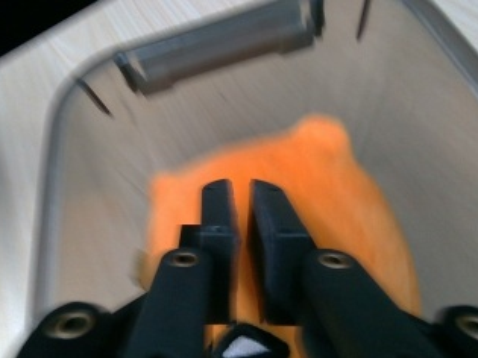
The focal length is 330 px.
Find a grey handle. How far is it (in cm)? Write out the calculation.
Location: (278, 26)
Endpoints: (215, 22), (228, 65)
Size in pixels = sqrt((228 - 215)**2 + (65 - 22)**2) = 45 px
True size ~ 2.1 cm
Distance from the camera = focal length * true size / size in pixels = 330 * 2.1 / 45 = 15.4 cm
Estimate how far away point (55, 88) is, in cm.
35.5
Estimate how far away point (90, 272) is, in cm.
25.2
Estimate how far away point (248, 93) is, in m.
0.291
